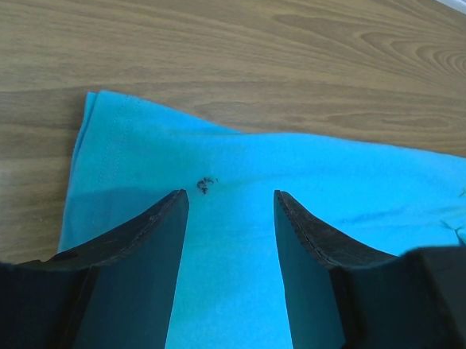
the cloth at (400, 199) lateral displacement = Right by 6.1 inches.
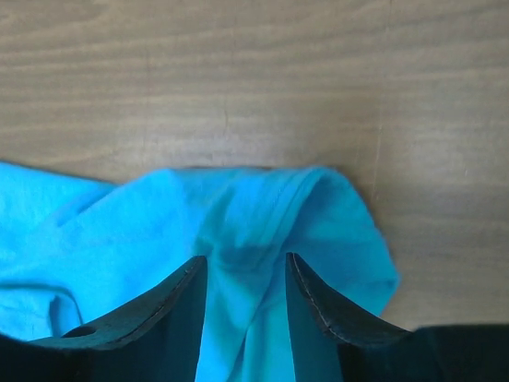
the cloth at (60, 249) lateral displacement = Left by 4.1 inches.
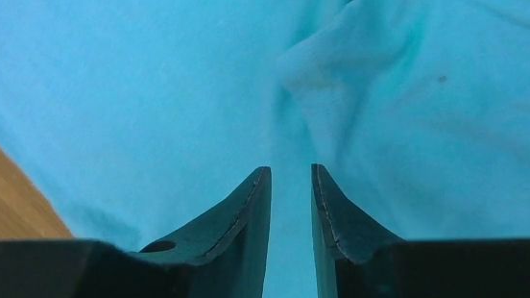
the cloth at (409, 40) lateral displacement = Right by 2.2 inches.
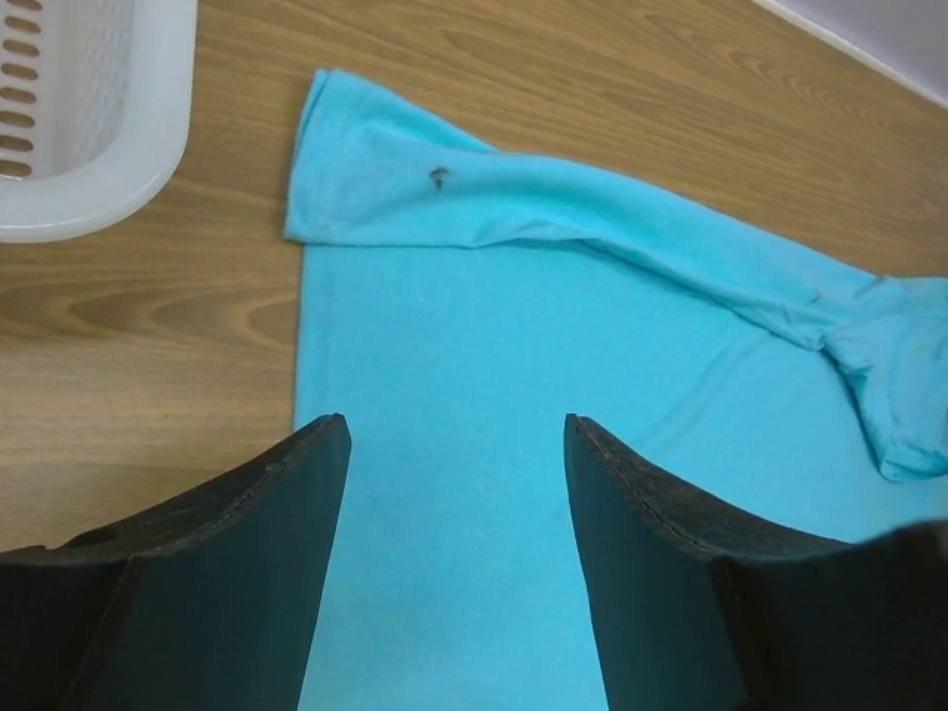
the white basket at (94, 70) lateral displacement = Left by 4.8 inches.
